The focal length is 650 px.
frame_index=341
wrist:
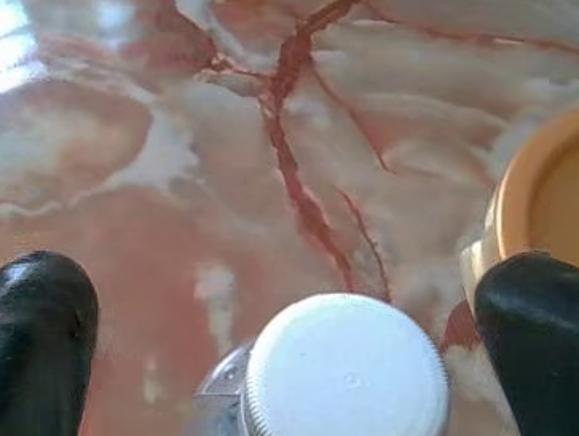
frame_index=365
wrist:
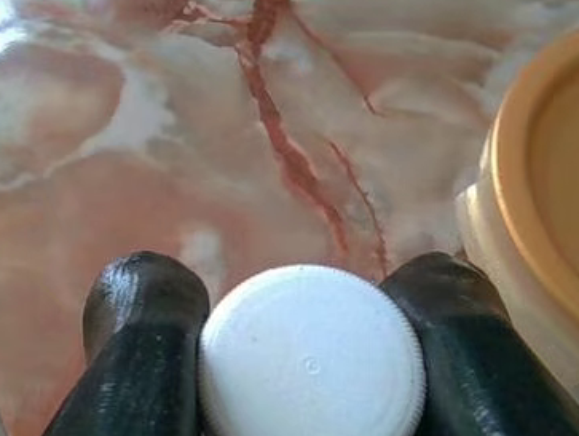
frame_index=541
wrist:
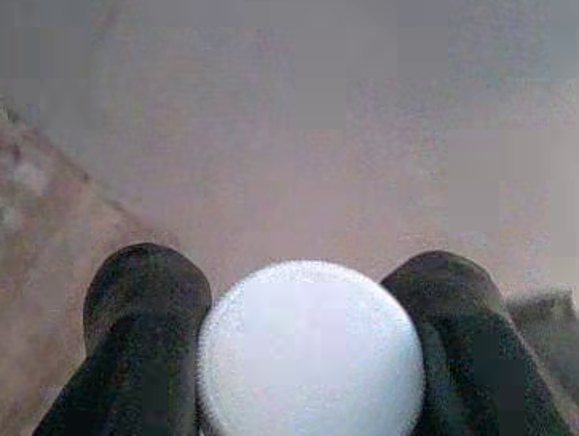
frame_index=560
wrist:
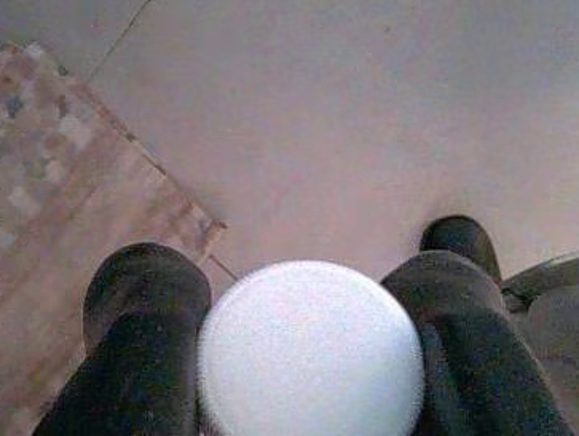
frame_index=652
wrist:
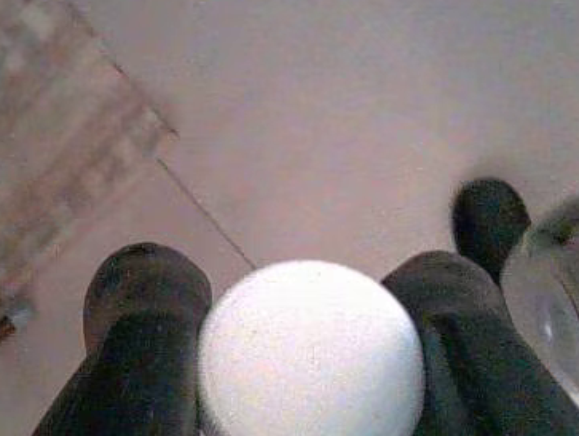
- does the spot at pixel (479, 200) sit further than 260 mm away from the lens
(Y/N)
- Y
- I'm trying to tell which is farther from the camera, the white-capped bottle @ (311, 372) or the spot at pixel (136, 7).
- The spot at pixel (136, 7)
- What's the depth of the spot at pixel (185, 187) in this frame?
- 666 mm
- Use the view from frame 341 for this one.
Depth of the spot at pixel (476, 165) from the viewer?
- 284 mm
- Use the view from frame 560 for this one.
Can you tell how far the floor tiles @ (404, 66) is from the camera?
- 627 mm
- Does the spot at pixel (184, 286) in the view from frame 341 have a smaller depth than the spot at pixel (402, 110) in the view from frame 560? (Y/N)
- Y
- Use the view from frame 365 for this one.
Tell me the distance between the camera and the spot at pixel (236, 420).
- 73 mm
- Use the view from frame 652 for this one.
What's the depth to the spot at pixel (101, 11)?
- 663 mm
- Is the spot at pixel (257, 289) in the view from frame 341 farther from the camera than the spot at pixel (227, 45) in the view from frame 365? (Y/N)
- N
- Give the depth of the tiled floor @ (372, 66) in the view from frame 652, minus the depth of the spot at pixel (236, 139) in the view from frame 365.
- 371 mm
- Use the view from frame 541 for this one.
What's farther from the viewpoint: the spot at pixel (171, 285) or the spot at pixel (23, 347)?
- The spot at pixel (23, 347)
